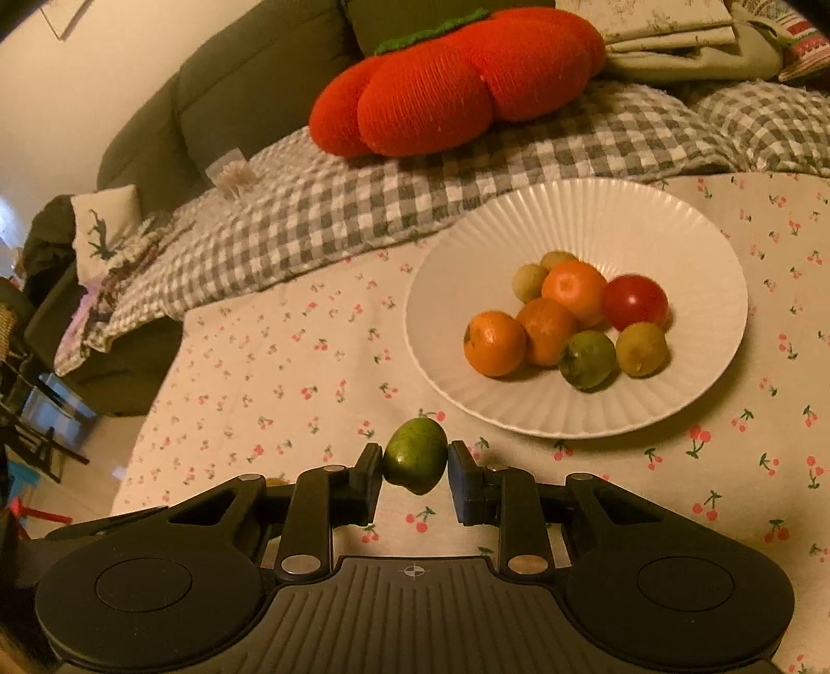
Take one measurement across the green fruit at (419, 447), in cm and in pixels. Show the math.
True size ≈ 2.6 cm
Edges: (402, 486), (432, 419)
Size in the image = sqrt((432 - 402)^2 + (486 - 419)^2) = 73 px
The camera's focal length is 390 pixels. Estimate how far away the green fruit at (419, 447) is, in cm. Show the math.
Distance from the camera = focal length * true size / size in the image = 390 * 2.6 / 73 = 13.9 cm
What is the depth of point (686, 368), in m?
0.153
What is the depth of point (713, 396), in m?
0.163
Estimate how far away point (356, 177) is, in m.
0.379
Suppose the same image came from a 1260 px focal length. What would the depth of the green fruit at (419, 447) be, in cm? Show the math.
Distance from the camera = focal length * true size / size in the image = 1260 * 2.6 / 73 = 44.9 cm
